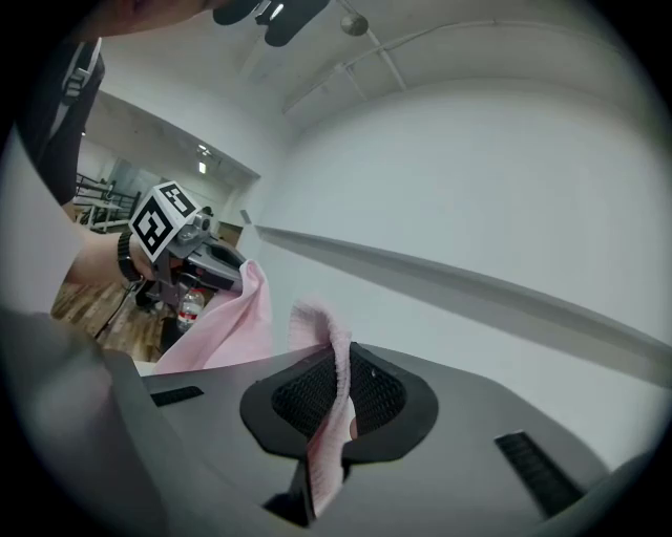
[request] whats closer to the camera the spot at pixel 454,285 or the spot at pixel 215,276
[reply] the spot at pixel 215,276
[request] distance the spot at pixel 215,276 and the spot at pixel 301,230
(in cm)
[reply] around 96.2 centimetres
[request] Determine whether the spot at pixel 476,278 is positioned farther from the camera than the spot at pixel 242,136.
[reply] no
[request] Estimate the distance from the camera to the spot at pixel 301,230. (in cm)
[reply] around 111.7 centimetres
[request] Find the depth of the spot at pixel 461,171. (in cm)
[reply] around 55.1 centimetres
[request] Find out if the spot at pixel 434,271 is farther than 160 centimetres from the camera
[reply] no
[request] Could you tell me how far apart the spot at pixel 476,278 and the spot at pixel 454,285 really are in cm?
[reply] around 11.3 centimetres
